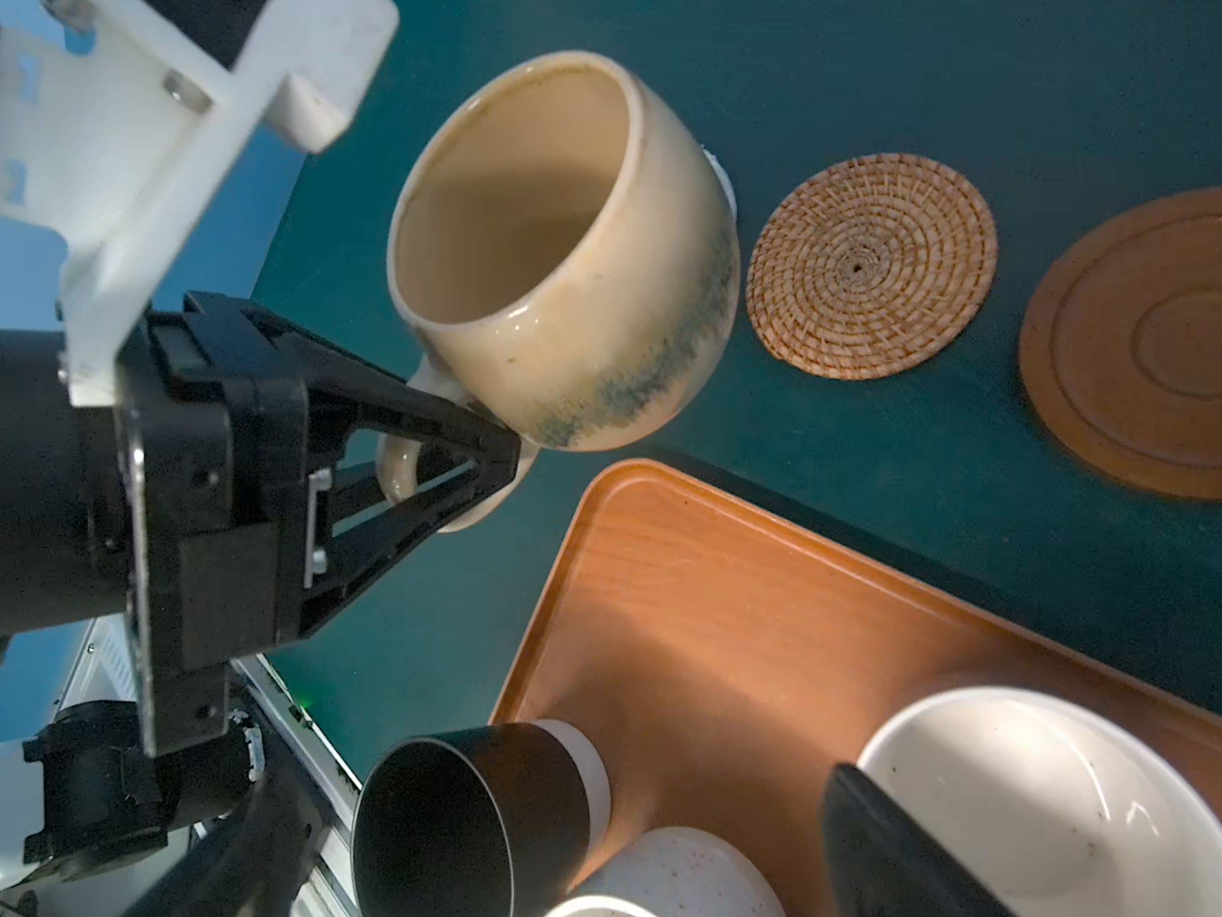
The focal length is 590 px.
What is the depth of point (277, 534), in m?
0.12
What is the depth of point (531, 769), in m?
0.26
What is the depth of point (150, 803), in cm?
36.2
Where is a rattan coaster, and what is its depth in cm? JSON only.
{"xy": [872, 265], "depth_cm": 28.1}
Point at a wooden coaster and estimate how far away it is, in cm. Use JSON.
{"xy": [1208, 341], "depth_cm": 21.5}
